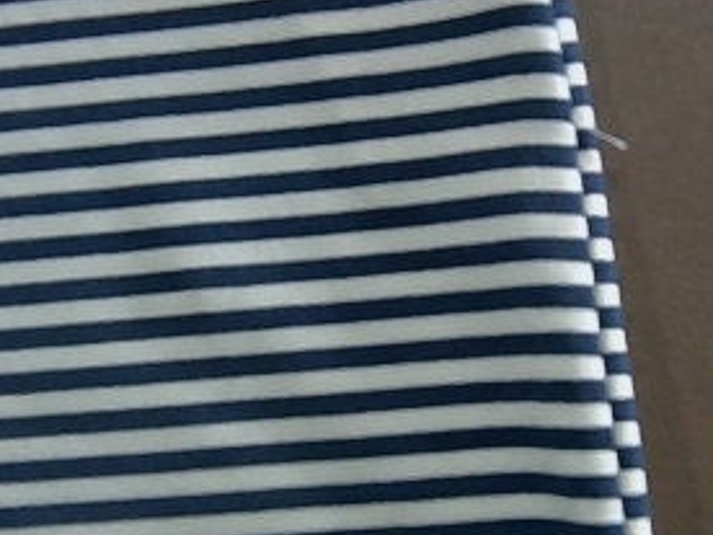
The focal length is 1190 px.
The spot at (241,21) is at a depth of 17 cm.
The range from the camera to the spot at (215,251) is 17 cm.
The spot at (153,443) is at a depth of 17 cm.
